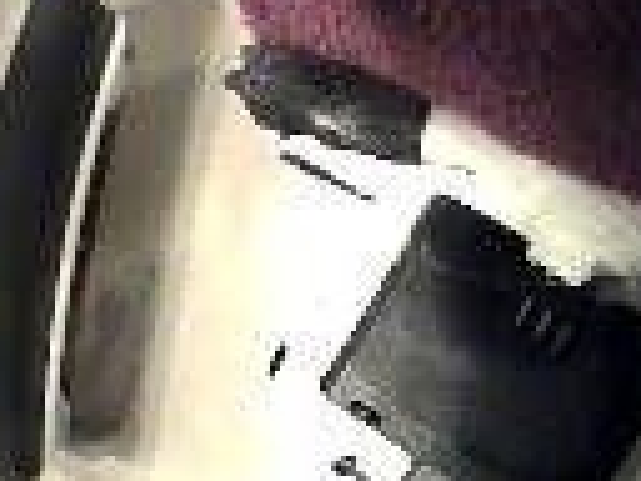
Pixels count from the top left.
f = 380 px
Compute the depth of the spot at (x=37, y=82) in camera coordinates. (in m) 0.133 m, roughly.
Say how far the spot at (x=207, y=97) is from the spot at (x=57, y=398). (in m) Just about 0.216 m.
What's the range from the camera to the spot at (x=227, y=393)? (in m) 0.164 m, roughly.
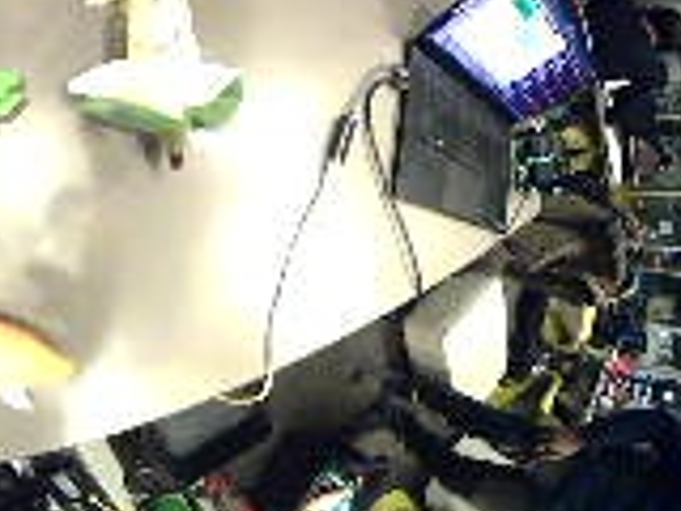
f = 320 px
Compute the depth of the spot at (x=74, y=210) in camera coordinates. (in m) 0.216 m, roughly.
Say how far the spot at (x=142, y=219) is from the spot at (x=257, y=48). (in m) Just about 0.223 m.
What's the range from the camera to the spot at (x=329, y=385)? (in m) 1.320 m, roughly.
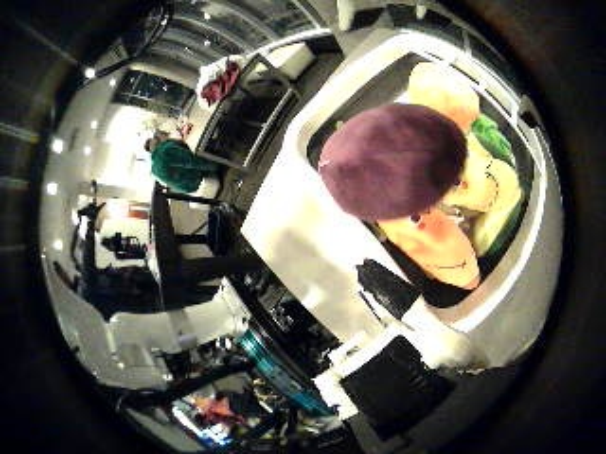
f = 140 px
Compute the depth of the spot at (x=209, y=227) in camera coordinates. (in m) 1.158 m, roughly.
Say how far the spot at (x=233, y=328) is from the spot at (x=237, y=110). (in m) Just about 2.636 m.
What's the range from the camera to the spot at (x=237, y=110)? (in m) 1.730 m, roughly.
